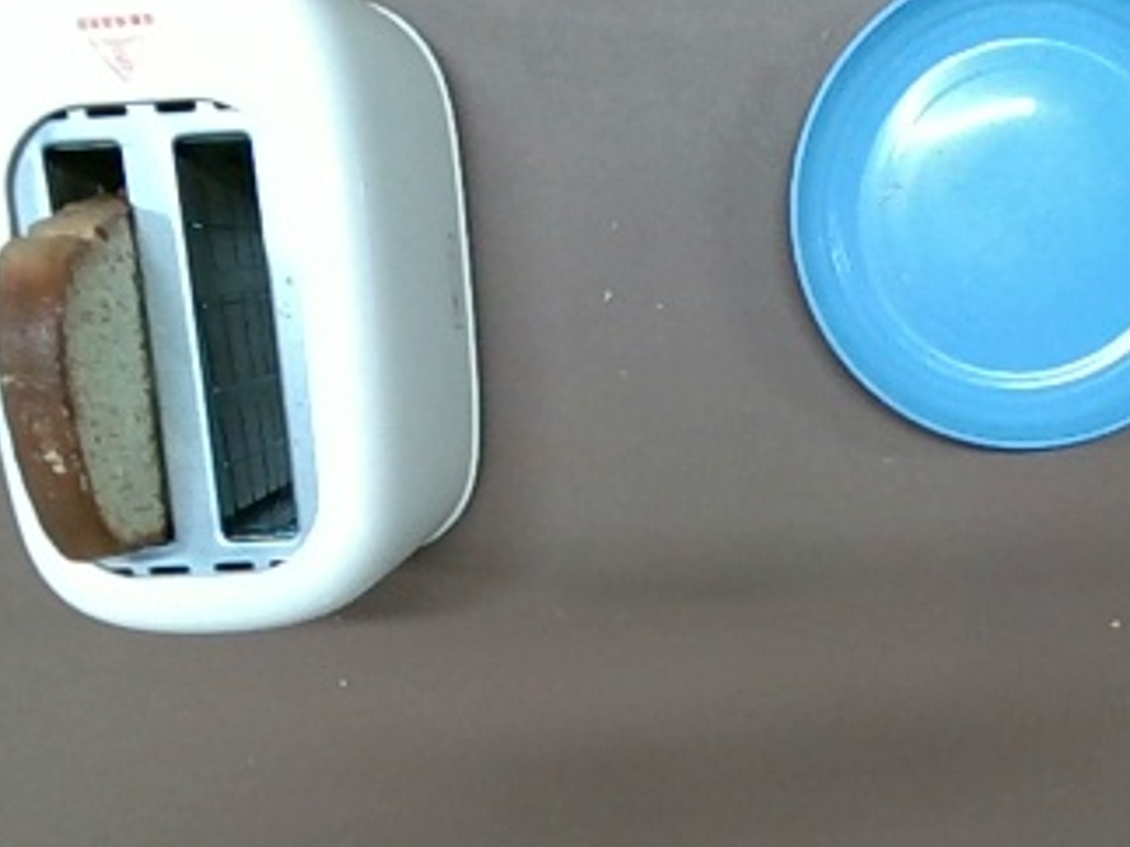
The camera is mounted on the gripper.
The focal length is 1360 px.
**Question:** Tapping the toaster on its left edge sends it which way, away from the centre or toward the centre of the image?
(A) away from the centre
(B) toward the centre
**Answer:** (B)

**Question:** Does the toaster fall inside the left half of the frame?
(A) yes
(B) no
**Answer:** (A)

